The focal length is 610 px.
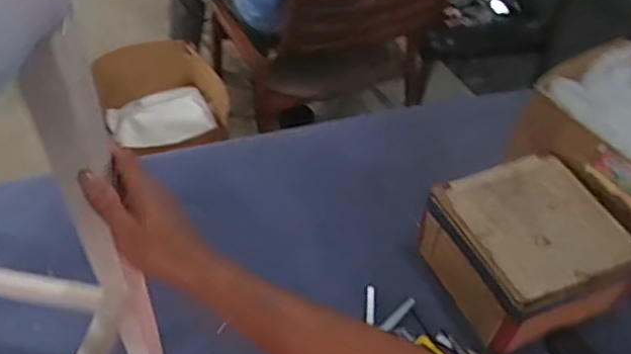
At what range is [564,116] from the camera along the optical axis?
0.917 m

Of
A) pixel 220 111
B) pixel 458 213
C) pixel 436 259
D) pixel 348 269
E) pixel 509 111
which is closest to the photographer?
pixel 458 213

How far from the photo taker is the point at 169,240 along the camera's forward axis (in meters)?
0.517

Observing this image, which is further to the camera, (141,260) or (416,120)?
(416,120)

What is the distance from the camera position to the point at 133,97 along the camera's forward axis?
185.8 centimetres

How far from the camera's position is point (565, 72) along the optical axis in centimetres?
95.9

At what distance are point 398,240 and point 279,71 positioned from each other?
695 millimetres

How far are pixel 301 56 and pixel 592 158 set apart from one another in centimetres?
88.4

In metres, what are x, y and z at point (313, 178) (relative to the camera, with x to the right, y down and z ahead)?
(-0.003, 0.003, 1.170)

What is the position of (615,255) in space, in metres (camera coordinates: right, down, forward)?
(0.391, 0.102, 0.825)

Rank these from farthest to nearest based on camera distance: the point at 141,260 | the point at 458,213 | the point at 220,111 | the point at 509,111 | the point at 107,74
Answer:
the point at 107,74 > the point at 220,111 > the point at 509,111 > the point at 458,213 > the point at 141,260

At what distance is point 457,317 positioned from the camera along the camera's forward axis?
3.012ft

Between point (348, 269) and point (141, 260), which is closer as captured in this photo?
point (141, 260)

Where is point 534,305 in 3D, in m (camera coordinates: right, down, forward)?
(0.273, 0.161, 0.784)

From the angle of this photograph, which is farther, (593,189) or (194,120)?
(194,120)

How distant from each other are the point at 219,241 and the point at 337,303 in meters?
0.273

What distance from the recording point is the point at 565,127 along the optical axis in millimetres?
912

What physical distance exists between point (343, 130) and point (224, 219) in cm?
28.6

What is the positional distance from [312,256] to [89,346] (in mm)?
649

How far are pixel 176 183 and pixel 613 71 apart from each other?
2.517ft

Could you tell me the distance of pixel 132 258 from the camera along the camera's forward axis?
0.515 m

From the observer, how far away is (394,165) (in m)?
1.154

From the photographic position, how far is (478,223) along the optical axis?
2.761 ft
